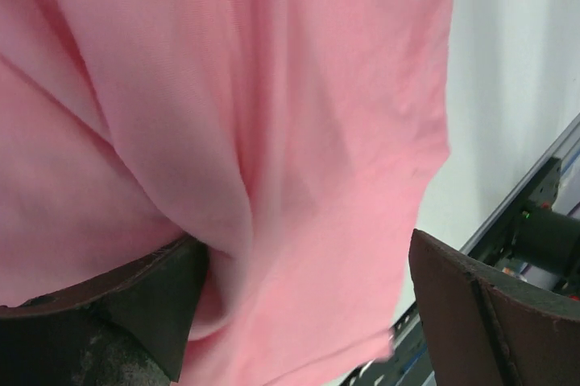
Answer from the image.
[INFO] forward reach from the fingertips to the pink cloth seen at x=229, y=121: 2.7 cm
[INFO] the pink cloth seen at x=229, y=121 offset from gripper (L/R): Left 3.0 cm
